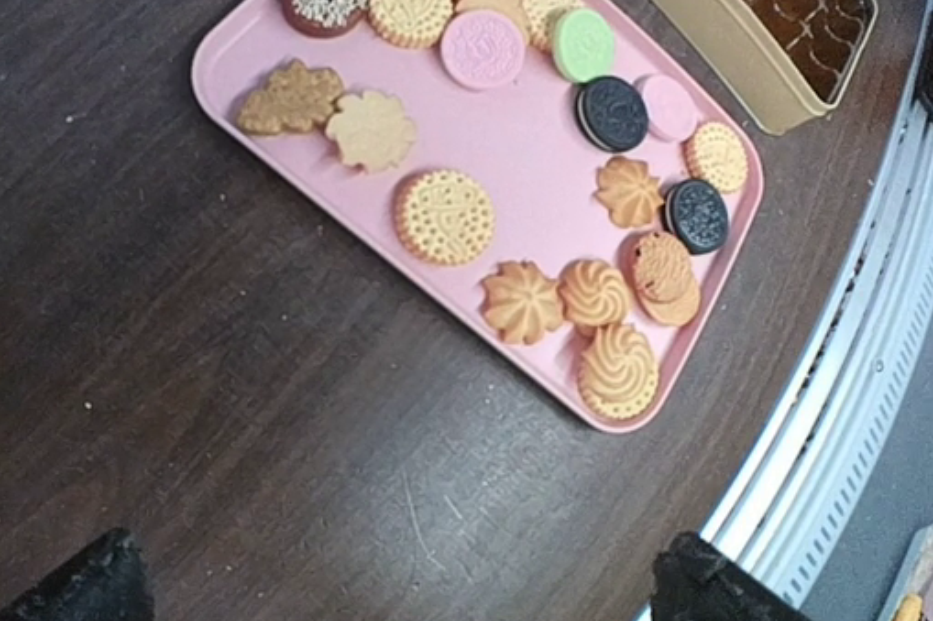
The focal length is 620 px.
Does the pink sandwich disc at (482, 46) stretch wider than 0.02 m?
Yep.
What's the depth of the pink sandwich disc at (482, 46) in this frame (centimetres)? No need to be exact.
31 cm.
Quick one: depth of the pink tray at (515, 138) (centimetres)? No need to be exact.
33 cm.
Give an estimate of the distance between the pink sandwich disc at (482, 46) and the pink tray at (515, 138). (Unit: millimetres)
53 mm.
